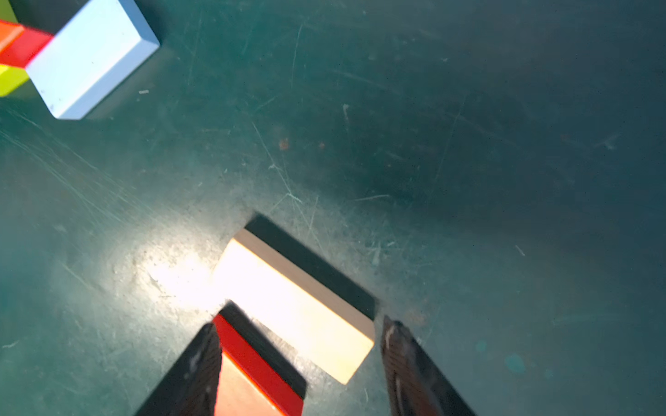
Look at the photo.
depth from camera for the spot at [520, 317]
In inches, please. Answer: roughly 5.9 inches
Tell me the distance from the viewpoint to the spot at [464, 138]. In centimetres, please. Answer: roughly 13.7 centimetres
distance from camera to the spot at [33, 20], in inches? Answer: roughly 5.4 inches
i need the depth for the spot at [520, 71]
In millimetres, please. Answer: roughly 131 millimetres
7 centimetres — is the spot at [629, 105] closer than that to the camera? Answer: no
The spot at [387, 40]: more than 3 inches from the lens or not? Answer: yes
